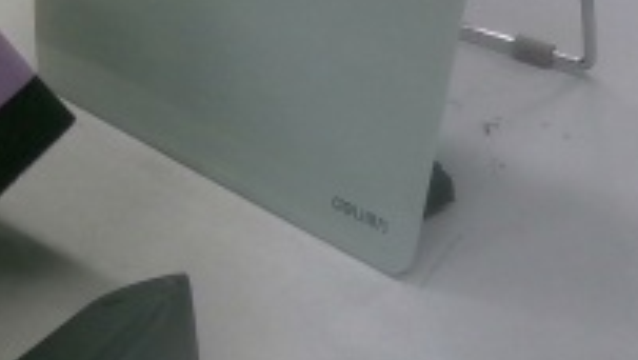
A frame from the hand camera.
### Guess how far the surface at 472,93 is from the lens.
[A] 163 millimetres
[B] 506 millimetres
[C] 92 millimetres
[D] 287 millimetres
[D]

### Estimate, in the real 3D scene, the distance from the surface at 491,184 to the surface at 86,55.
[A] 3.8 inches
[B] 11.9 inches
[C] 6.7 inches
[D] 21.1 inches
[C]

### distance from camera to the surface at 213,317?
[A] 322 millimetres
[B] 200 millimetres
[B]

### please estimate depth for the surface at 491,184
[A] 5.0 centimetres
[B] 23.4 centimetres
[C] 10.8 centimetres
[B]

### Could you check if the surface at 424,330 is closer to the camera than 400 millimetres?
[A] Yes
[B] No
[A]

